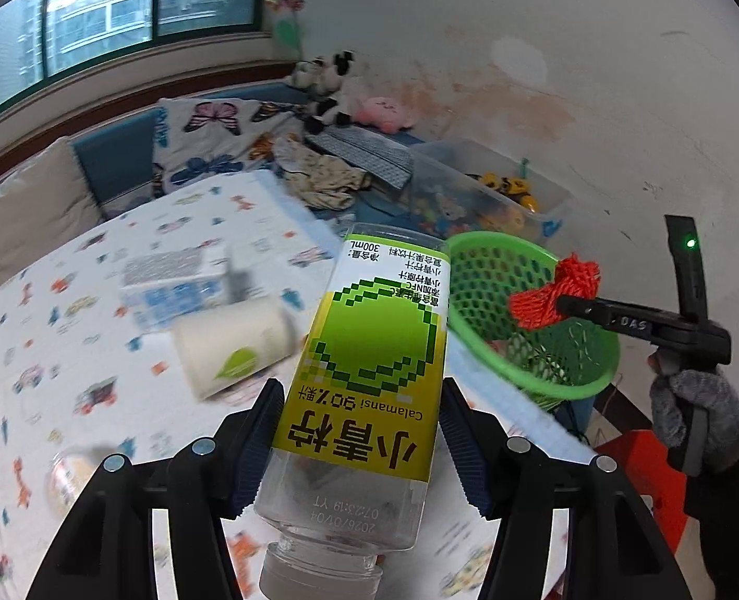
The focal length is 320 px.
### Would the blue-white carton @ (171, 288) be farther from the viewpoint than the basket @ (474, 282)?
No

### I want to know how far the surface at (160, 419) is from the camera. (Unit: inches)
Approx. 8.1 in

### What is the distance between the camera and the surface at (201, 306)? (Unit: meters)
Approx. 0.256 m

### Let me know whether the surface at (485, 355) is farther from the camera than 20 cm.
Yes

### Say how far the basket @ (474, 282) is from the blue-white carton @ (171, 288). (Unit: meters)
Approx. 0.410 m

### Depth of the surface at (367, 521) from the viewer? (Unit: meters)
Approx. 0.081 m

